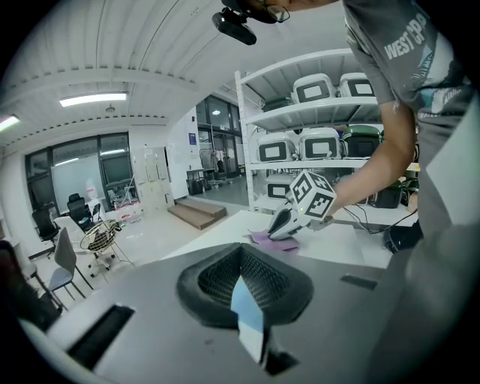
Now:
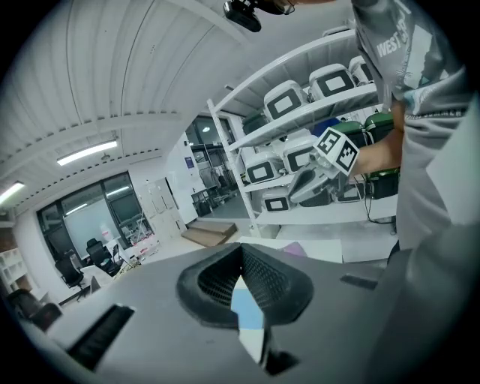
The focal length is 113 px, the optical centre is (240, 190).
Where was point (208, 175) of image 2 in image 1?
[208, 156]
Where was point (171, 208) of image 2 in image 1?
[163, 179]
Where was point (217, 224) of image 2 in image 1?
[207, 205]
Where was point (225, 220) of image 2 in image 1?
[216, 202]
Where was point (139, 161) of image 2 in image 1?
[142, 125]
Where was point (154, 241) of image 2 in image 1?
[138, 210]
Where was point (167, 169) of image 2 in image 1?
[168, 140]
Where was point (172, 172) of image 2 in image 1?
[173, 144]
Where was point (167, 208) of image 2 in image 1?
[159, 178]
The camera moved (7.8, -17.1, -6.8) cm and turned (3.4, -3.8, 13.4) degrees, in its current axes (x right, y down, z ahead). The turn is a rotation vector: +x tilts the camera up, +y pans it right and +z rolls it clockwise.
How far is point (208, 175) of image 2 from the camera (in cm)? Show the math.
In image 1: (208, 156)
Lens distortion: small
With the camera's turn undone = (208, 156) rotated by (-3.4, 3.8, -13.4) degrees = (210, 171)
Parallax in y = 171 − 175 = -4 px, too small to triangulate
Depth ≈ 483.4 cm
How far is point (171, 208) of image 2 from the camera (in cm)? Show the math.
In image 1: (163, 179)
Lens distortion: too large to triangulate
Depth ≈ 295.2 cm
